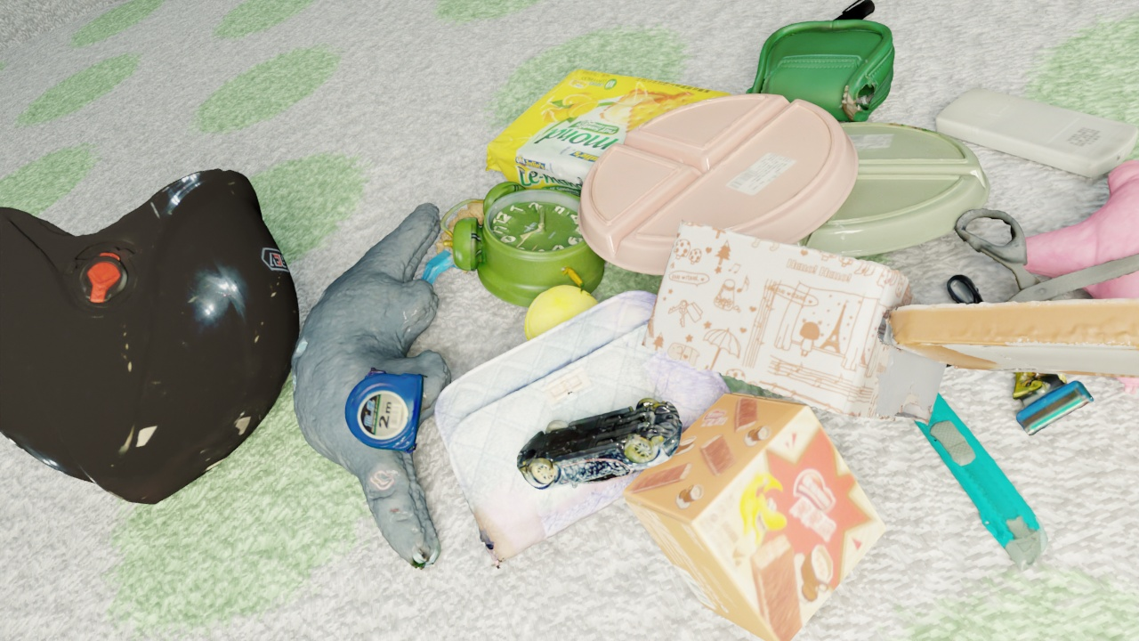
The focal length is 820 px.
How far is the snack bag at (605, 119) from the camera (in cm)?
83.0
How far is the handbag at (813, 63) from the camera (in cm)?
79.8
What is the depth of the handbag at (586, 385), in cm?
57.4
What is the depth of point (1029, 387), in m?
0.534
